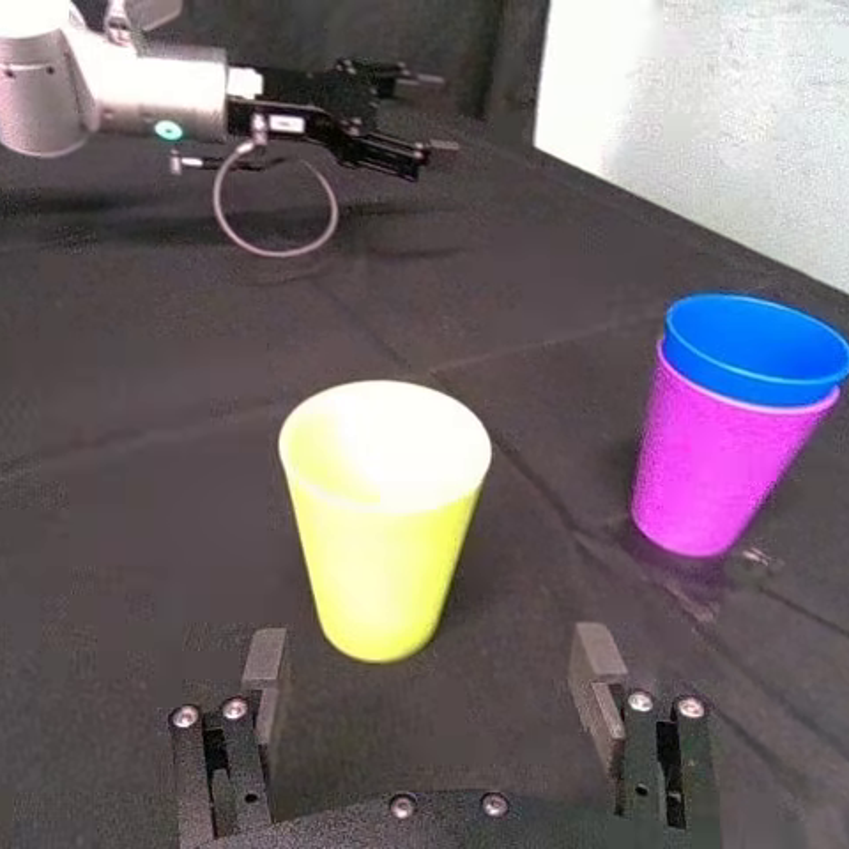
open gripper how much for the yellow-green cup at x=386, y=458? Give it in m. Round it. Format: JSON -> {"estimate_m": 0.05}
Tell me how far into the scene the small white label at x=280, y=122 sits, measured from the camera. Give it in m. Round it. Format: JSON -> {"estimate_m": 0.44}
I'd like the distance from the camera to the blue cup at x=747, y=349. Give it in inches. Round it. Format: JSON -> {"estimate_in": 11}
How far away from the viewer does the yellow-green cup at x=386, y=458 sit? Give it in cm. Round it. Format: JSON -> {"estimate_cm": 24}
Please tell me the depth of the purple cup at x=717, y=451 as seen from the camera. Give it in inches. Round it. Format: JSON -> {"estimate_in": 10}
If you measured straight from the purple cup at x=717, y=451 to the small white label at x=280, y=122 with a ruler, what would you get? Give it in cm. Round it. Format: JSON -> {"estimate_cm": 34}
